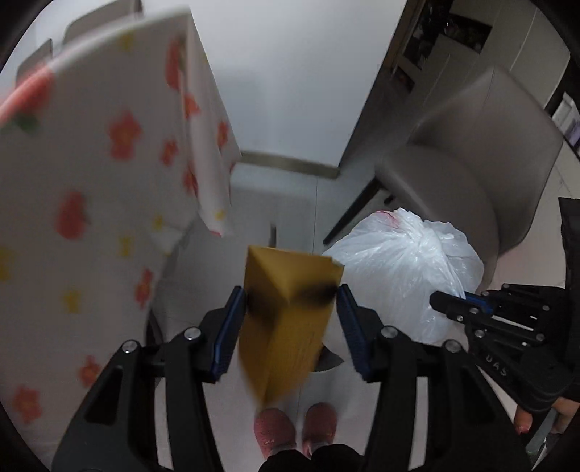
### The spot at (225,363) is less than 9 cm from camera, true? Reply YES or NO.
YES.

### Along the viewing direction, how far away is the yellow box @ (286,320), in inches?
3.9 in, roughly.

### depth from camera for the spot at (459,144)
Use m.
Maybe 0.548 m.

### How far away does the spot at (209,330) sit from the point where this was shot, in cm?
Close to 7.9 cm.

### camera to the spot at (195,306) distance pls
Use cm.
It's about 66.9 cm away.

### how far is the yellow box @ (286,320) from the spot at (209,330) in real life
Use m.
Somewhere around 0.037 m.

